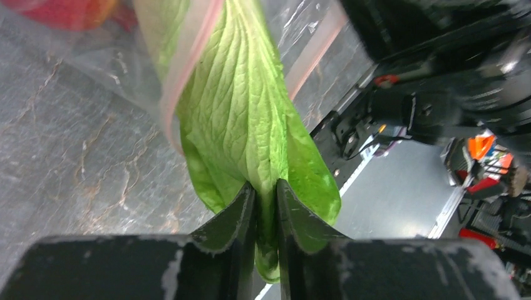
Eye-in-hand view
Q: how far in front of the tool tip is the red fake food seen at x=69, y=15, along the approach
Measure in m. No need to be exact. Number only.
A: 0.13
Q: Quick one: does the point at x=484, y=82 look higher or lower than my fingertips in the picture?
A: Higher.
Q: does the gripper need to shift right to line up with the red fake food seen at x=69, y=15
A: No.
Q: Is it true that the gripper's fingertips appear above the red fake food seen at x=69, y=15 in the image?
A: No.
